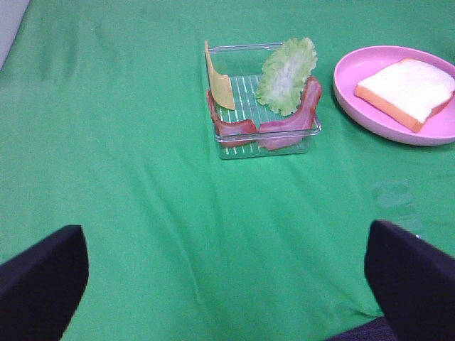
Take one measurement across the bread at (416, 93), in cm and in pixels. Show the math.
Actual size ≈ 10.4 cm
Edge pixels: (380, 70), (442, 109)
Size in the image = √((442 − 380)² + (109 − 70)²) = 73 px
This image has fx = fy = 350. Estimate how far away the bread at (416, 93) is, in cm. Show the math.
Depth = focal length × actual size / size in the image = 350 × 10.4 / 73 = 49.9 cm
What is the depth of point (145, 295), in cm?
35.0
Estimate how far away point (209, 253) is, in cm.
37.9
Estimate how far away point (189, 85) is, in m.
0.559
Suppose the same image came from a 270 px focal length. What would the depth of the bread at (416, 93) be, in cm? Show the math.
Depth = focal length × actual size / size in the image = 270 × 10.4 / 73 = 38.5 cm
